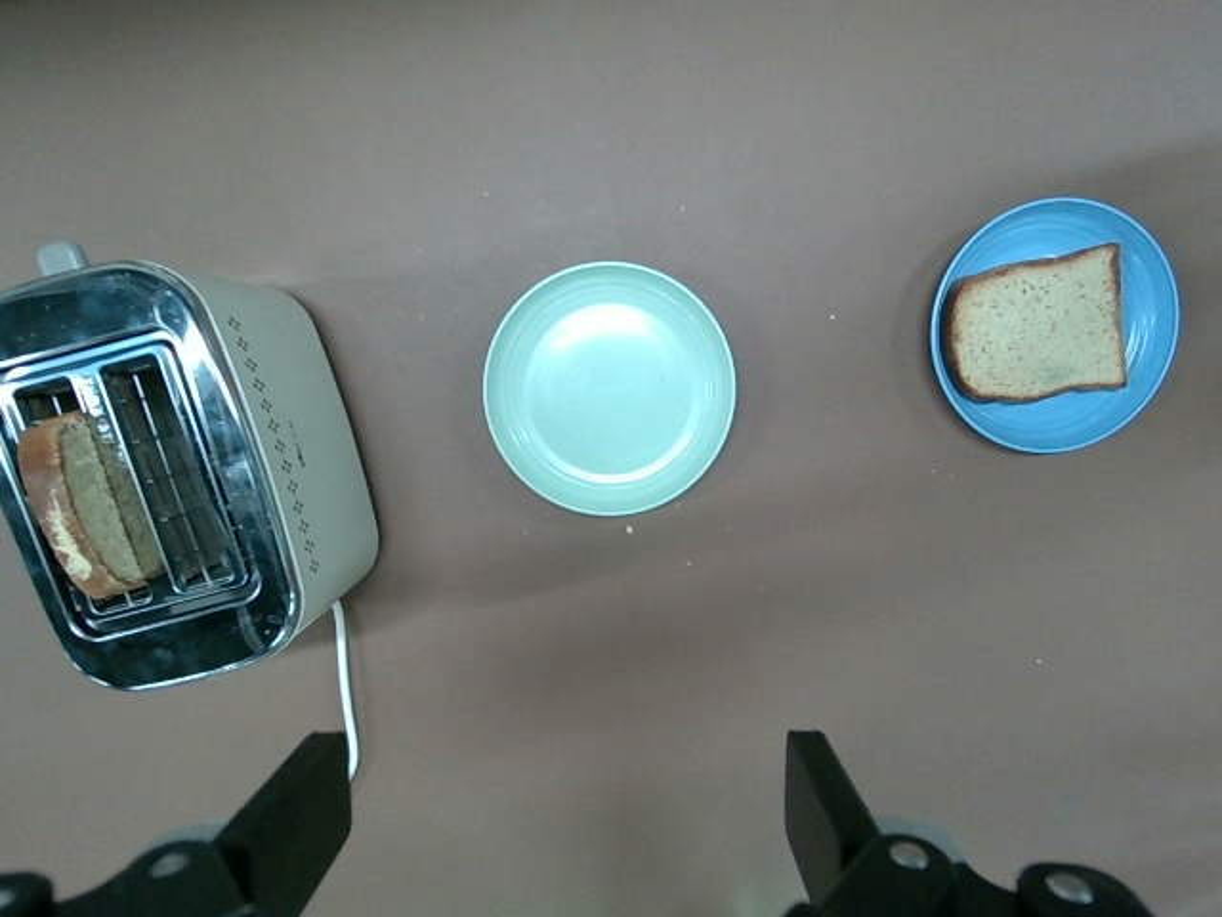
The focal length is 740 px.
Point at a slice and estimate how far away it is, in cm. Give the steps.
Location: (1033, 333)
Endpoints: (945, 341), (1120, 315)
Size in pixels = sqrt((1120 - 945)**2 + (341 - 315)**2) = 177 px
Actual size ~ 13.9 cm
Distance from the camera = focal length * actual size / size in pixels = 740 * 13.9 / 177 = 58.1 cm
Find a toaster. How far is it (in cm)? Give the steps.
Location: (201, 373)
Endpoints: (109, 264), (242, 665)
Size in pixels = sqrt((242 - 109)**2 + (665 - 264)**2) = 422 px
Actual size ~ 24.4 cm
Distance from the camera = focal length * actual size / size in pixels = 740 * 24.4 / 422 = 42.8 cm
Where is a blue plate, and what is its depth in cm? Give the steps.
Location: (1051, 228)
Endpoints: (1054, 199), (1054, 451)
Size in pixels = 451 - 199 = 252 px
Actual size ~ 19.8 cm
Distance from the camera = focal length * actual size / size in pixels = 740 * 19.8 / 252 = 58.1 cm
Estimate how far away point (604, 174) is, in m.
0.580
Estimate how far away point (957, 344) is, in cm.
57.7
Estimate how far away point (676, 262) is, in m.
0.591
